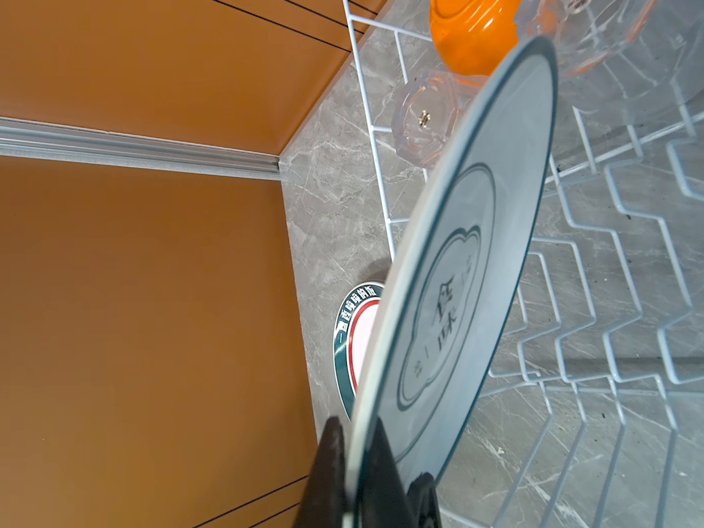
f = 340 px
Q1. distance from camera to the spot at (475, 472)?
[A] 363 mm
[B] 183 mm
[C] 1432 mm
[D] 721 mm
A1. A

Q2. how far the orange bowl at (471, 10) from the spot at (546, 50)
[A] 962 mm
[B] 333 mm
[C] 196 mm
[D] 566 mm
A2. C

Q3. what depth is the orange bowl at (471, 10) at
[A] 155 mm
[B] 389 mm
[C] 246 mm
A3. C

Q4. Less than 100 mm between the lens and the spot at (376, 404)?
[A] Yes
[B] No
A4. A

